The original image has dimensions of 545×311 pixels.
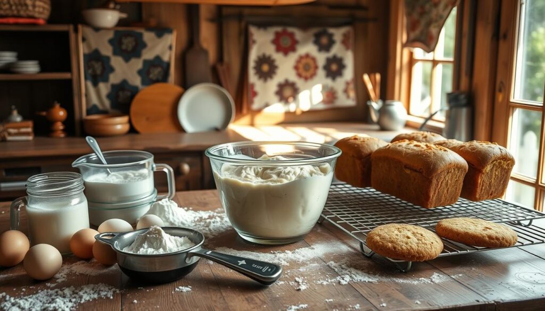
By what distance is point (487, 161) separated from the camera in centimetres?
136

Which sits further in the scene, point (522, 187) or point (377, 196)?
point (522, 187)

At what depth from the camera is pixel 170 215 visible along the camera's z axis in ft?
4.12

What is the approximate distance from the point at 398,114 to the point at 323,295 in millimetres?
2137

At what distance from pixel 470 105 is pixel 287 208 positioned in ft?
5.41

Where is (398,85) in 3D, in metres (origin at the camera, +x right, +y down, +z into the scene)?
(0.79, -0.43, 3.20)

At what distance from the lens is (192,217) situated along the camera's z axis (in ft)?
4.35

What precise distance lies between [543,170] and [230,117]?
1658mm

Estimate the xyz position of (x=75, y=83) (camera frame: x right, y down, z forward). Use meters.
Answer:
(-1.05, -0.38, 2.74)

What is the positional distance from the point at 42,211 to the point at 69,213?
5 cm

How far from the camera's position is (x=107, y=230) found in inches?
43.3

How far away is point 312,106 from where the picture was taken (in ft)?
10.6

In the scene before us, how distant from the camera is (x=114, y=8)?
9.16 ft

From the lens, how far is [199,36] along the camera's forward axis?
2980mm

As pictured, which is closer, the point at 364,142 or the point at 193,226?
the point at 193,226

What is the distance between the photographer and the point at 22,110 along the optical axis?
9.52 feet

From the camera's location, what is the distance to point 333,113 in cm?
333

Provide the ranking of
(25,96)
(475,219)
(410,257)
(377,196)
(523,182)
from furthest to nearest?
(25,96), (523,182), (377,196), (475,219), (410,257)

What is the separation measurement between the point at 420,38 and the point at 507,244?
195 cm

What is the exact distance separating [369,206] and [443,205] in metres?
0.19

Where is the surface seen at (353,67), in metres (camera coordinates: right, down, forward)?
(0.52, -0.57, 3.30)

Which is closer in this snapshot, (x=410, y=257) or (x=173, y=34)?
(x=410, y=257)

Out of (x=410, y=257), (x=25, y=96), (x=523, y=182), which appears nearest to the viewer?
(x=410, y=257)
